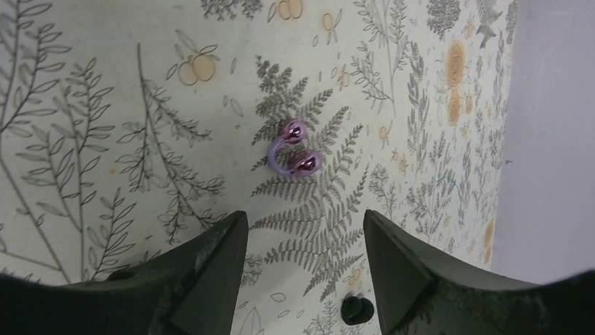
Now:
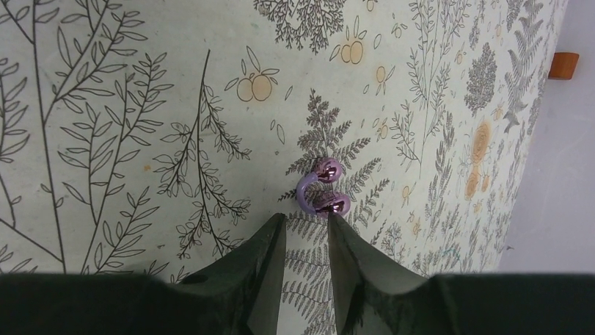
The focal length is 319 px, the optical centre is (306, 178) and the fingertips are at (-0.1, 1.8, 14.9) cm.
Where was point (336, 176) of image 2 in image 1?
[302, 135]
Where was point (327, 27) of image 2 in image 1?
out of view
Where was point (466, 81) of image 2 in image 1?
[425, 5]
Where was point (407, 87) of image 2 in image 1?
[360, 28]
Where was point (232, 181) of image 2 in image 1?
[200, 164]
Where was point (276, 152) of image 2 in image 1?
[237, 126]
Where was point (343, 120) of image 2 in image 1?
[299, 78]
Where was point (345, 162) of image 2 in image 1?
[311, 119]
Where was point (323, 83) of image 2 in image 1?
[267, 46]
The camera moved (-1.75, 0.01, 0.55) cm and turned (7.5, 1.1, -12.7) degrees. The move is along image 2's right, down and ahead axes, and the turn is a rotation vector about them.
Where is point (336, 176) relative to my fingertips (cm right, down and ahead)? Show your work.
In image 1: (302, 135)
Lens distortion: small
Corrected for the turn = (302, 135) rotated by (-7.5, -1.1, 12.7) degrees = (301, 176)
Shift in x = 301 - 336 = -35 px
Pixels from centre = 301 - 306 = -5 px
Depth = (focal length * move right - pixels from centre * move ahead) / shift = (319 * (-1.75) - (-5) * 0.55) / (-35) = (-558.25 - (-2.75)) / (-35) = -555.5 / (-35) = 15.9 cm
Right of the camera = (x - centre x) * depth / focal length = (336 - 306) * 15.9 / 319 = 1.5 cm
Down from the camera = (y - centre y) * depth / focal length = (176 - 178) * 15.9 / 319 = -0.1 cm
From the fingertips = (right, down, depth) - fingertips = (1.5, -0.1, 15.9) - (-0.1, 1.8, 14.9) = (1.6, -1.9, 1.0) cm
Between the fingers? no
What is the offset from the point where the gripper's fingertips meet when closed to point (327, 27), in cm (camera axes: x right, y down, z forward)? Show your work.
In image 1: out of view, so can't triangulate
Estimated depth ~ 14.4 cm
Right of the camera = (x - centre x) * depth / focal length = (327 - 306) * 14.4 / 319 = 0.9 cm
Down from the camera = (y - centre y) * depth / focal length = (27 - 178) * 14.4 / 319 = -6.8 cm
From the fingertips = (right, down, depth) - fingertips = (0.9, -6.8, 14.4) - (-0.1, 1.8, 14.9) = (1.0, -8.6, -0.5) cm
Between the fingers? no
